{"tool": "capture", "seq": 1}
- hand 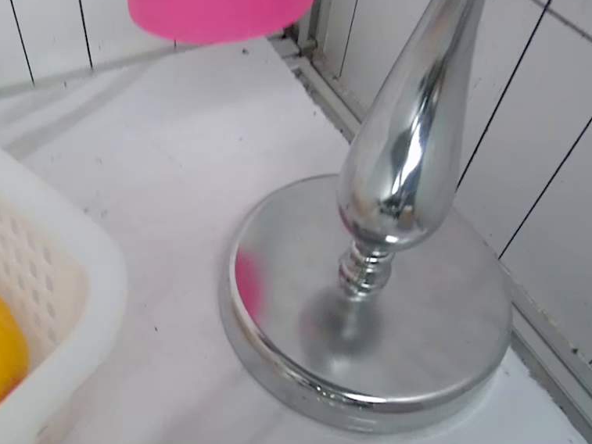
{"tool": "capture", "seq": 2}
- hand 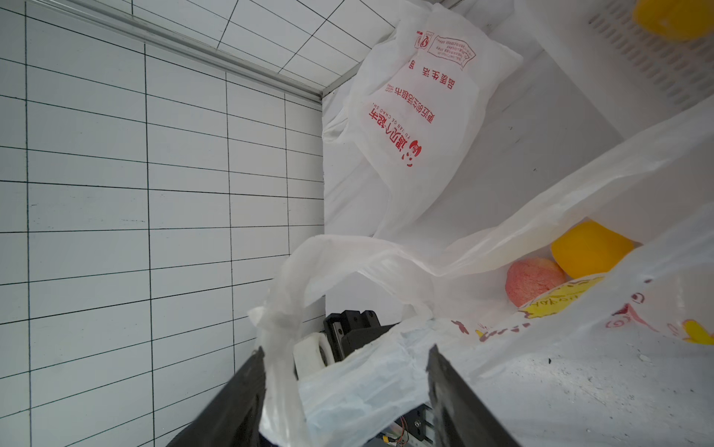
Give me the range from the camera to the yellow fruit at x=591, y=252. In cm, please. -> 27.6
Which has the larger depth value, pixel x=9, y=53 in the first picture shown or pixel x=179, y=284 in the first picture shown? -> pixel x=9, y=53 in the first picture shown
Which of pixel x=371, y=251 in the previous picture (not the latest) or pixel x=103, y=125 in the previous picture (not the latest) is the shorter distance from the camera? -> pixel x=371, y=251 in the previous picture (not the latest)
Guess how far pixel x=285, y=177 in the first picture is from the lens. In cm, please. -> 35.6
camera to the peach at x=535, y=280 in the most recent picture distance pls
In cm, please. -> 32.0
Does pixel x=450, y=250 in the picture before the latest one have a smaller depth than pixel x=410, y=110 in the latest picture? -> Yes
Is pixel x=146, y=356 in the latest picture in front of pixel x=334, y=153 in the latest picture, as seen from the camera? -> Yes
